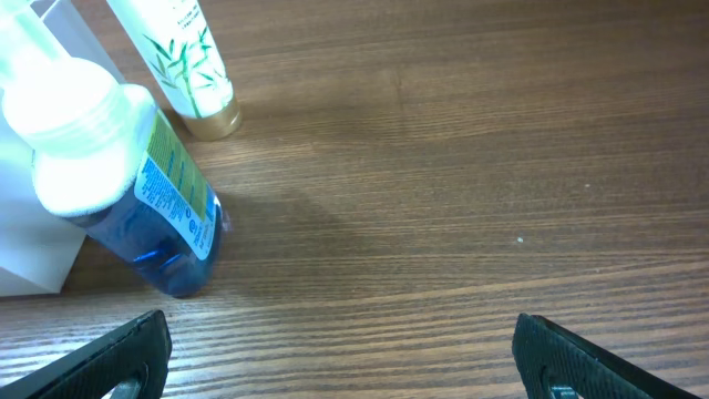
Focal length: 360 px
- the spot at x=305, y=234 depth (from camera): 24.2 centimeters.
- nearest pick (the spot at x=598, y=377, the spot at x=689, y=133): The spot at x=598, y=377.
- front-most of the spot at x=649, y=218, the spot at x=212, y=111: The spot at x=649, y=218.
